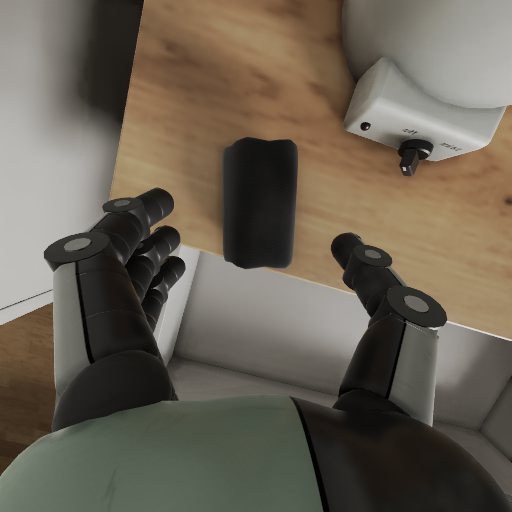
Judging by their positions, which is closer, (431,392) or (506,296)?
(431,392)

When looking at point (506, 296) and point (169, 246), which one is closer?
point (169, 246)

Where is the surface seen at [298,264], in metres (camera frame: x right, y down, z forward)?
(0.041, 0.008, 0.206)

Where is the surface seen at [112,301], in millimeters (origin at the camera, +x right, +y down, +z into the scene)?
(-34, 11, 52)

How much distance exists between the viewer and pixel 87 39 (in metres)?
0.21

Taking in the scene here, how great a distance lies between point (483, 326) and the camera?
224 millimetres

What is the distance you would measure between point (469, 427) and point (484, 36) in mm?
711

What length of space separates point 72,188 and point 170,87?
17.0 centimetres

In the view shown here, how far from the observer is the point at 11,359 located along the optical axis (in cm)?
124.9

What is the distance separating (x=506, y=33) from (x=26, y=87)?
311 mm

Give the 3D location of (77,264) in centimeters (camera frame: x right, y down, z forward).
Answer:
(-5.1, 0.2, 6.1)

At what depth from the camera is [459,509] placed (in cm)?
2.9

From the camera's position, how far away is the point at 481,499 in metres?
0.03

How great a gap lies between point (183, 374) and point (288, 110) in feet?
1.38

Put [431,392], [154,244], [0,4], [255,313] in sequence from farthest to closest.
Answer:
[255,313], [0,4], [154,244], [431,392]

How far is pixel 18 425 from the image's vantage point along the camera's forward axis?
1336mm

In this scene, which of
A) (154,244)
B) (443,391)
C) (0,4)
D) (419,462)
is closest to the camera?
(419,462)

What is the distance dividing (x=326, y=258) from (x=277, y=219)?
3.35 inches

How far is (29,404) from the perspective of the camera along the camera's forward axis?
130.9 centimetres

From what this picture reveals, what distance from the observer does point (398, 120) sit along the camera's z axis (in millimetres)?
143

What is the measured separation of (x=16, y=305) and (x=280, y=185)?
29.4 cm

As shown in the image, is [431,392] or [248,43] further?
[248,43]

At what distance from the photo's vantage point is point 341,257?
124 millimetres
